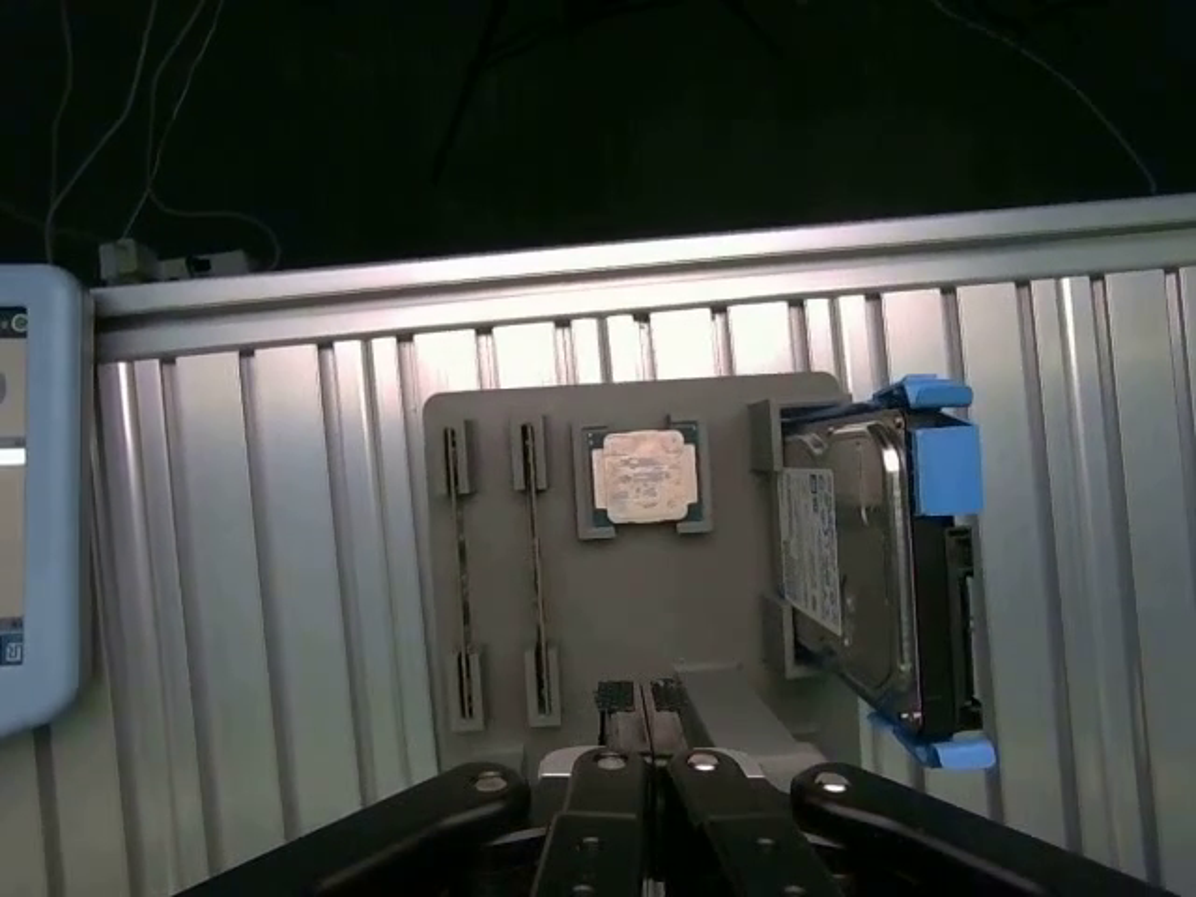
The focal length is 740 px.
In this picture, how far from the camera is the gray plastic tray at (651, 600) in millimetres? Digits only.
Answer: 362
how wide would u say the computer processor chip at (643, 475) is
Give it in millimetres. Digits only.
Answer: 49
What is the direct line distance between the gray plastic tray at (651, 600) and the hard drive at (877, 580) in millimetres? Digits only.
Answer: 145
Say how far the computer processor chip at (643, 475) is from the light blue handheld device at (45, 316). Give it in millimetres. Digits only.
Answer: 290
